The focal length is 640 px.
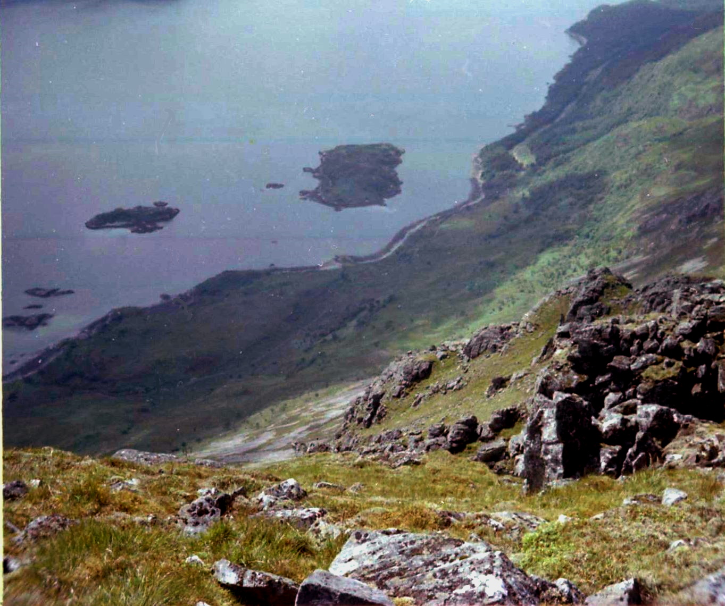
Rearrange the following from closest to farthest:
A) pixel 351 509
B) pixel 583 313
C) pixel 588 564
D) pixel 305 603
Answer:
pixel 305 603
pixel 588 564
pixel 351 509
pixel 583 313

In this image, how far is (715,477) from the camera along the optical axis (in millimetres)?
18312

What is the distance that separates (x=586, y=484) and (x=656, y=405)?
7.27 meters

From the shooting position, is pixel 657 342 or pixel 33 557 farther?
pixel 657 342

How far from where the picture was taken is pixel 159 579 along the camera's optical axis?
267 inches

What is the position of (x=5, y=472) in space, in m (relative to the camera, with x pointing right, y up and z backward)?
(-7.40, -3.51, -13.23)

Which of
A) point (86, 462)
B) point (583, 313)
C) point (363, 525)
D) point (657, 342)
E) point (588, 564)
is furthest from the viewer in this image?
point (583, 313)

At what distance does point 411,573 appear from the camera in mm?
8289

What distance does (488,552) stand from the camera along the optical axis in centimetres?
827

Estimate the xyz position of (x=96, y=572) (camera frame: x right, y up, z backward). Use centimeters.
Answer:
(-291, -295, -697)

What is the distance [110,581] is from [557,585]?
571 centimetres

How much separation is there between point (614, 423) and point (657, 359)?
28.8 ft

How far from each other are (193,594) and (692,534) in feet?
29.8

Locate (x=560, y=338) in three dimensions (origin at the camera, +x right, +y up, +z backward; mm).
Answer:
(16283, -2911, -52531)

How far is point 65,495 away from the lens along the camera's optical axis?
11828 mm

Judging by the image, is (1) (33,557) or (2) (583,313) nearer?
(1) (33,557)

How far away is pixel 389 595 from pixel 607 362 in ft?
105

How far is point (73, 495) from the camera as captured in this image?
11.7m

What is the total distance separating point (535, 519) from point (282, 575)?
8.28 meters

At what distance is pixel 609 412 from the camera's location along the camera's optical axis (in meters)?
29.7

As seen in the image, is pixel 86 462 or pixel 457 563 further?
pixel 86 462

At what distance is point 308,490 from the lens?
20.8 meters

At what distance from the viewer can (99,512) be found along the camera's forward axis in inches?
448
